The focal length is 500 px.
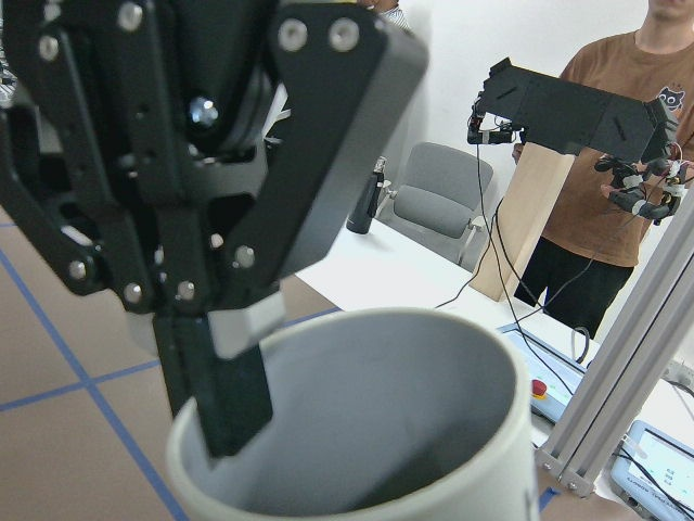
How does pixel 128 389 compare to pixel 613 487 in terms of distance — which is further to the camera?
pixel 613 487

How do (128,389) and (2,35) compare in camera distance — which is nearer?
(2,35)

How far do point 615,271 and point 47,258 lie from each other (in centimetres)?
163.7

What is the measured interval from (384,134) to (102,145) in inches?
2.57

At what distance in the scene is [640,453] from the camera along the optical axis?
0.816 m

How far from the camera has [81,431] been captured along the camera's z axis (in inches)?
19.04

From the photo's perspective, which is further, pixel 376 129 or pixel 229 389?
pixel 229 389

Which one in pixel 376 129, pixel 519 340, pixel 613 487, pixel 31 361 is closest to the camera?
pixel 376 129

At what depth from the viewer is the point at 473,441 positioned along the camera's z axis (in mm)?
143

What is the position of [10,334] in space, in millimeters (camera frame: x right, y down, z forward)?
(-389, 87, 575)

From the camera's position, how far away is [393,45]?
9.0 centimetres

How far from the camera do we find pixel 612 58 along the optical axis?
1.515 metres

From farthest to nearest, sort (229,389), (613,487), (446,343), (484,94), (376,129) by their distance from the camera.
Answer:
1. (484,94)
2. (613,487)
3. (446,343)
4. (229,389)
5. (376,129)

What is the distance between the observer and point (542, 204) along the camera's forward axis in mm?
1202

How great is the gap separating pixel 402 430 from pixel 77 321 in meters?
0.589

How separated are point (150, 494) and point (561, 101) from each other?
110.1 centimetres

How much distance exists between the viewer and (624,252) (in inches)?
58.28

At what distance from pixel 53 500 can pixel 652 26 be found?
1794 millimetres

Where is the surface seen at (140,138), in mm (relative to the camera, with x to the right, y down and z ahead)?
(-46, -26, 110)

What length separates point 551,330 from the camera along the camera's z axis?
121.4 centimetres

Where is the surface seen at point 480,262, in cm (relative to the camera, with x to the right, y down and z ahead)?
(34.6, 0.9, 130.7)

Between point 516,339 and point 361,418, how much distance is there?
982mm

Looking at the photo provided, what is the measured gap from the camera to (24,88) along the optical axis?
12.6 cm
